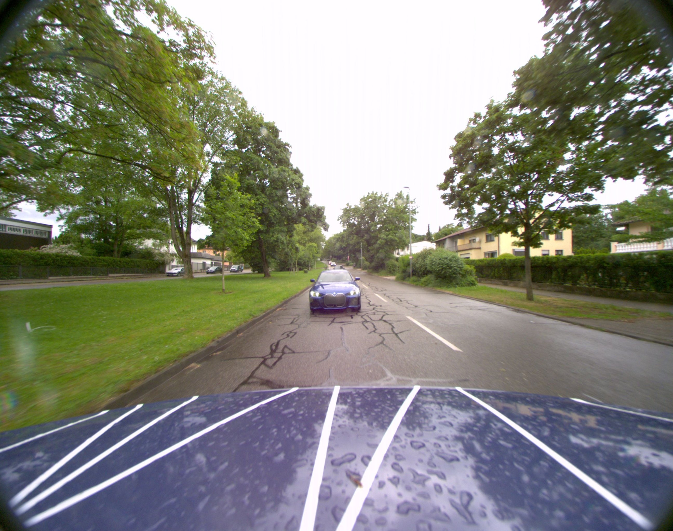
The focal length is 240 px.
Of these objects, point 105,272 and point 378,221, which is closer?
point 105,272

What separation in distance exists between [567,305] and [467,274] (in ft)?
24.2

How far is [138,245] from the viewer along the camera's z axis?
3773cm

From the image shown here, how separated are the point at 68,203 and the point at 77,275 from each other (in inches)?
945

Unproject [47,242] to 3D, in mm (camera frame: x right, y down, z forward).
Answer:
(-33684, -3031, 27376)

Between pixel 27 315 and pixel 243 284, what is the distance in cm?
1147

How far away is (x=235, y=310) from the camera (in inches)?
327

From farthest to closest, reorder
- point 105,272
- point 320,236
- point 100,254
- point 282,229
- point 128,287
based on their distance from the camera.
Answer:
point 320,236
point 100,254
point 105,272
point 282,229
point 128,287

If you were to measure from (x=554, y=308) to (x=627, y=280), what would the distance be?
388 cm

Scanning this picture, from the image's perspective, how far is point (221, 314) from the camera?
753 cm

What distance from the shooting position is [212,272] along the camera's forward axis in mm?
46343

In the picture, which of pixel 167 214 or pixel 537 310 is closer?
pixel 537 310

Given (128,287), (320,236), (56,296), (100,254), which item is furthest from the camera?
(320,236)

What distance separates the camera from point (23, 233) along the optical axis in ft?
83.0

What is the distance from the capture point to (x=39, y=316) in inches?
269

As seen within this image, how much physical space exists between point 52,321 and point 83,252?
2998 cm

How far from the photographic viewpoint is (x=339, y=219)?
142 ft

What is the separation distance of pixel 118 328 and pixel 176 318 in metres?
1.35

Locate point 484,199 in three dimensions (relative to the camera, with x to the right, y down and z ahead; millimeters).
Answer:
(5380, -2520, 8657)

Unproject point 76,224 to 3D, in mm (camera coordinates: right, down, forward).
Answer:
(-31118, -5175, 28157)

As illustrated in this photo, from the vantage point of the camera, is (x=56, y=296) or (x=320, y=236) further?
(x=320, y=236)

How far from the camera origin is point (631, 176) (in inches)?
187

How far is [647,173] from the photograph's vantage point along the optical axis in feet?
15.0
